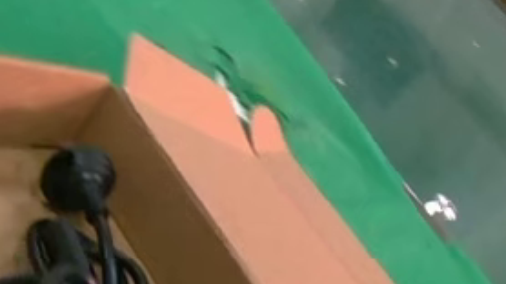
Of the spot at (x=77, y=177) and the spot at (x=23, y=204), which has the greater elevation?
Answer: spot at (x=77, y=177)
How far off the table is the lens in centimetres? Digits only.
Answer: 24.5
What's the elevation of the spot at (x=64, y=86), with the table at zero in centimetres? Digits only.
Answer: 4.5
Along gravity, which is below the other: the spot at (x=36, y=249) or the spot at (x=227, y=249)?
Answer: spot at (x=36, y=249)
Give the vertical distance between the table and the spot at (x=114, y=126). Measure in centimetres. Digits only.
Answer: 3.5
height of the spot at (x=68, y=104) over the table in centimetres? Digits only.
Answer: 3.3
